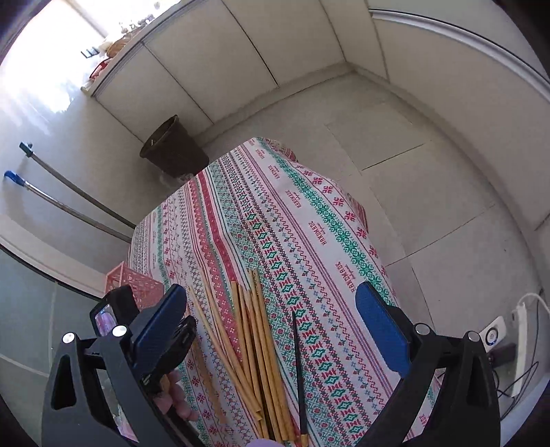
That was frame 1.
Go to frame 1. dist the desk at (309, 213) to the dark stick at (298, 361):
19 cm.
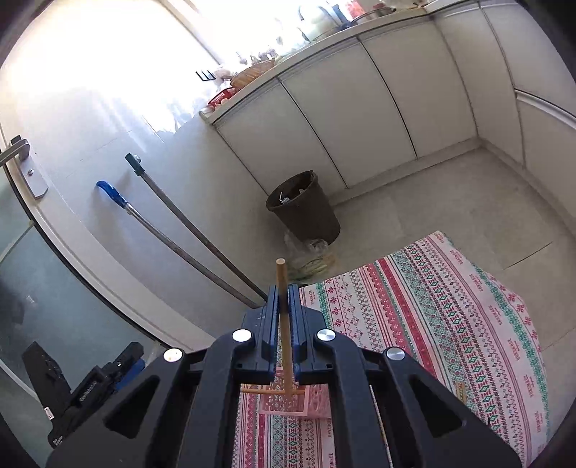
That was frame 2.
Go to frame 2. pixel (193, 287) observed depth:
62 cm.
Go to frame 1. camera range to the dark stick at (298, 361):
20 cm.
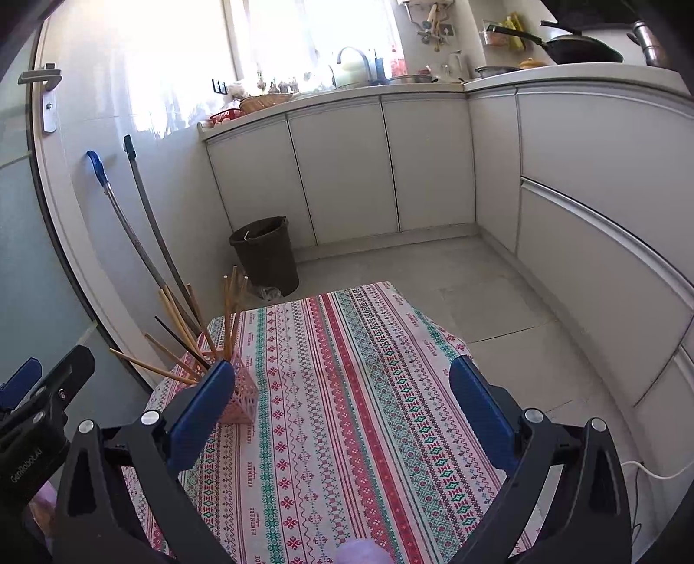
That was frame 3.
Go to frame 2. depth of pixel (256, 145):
102 cm.
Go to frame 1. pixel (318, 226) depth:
28 cm.
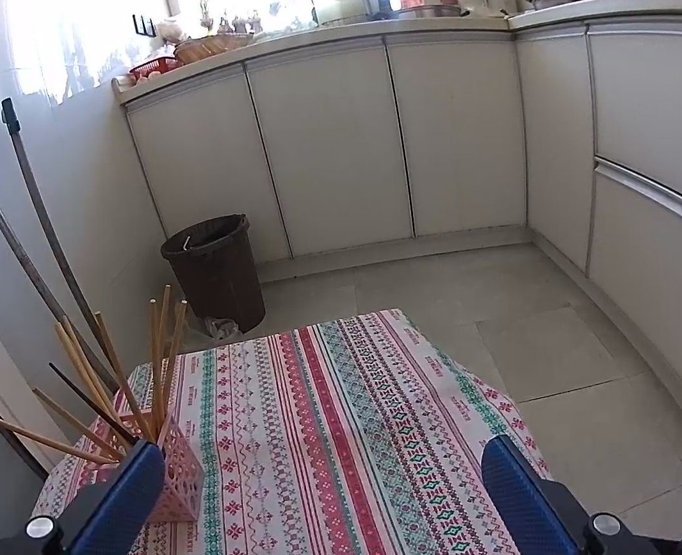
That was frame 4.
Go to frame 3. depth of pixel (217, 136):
98 cm.
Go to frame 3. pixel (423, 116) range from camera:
95 cm.
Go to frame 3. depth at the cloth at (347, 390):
39 cm.
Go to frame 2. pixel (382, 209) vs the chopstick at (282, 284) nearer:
The chopstick at (282, 284).
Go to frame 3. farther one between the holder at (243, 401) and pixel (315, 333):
Pixel (315, 333).
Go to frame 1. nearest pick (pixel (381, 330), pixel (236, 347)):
Pixel (381, 330).
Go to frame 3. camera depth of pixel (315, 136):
101 cm.
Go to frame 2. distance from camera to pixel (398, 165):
96 cm.
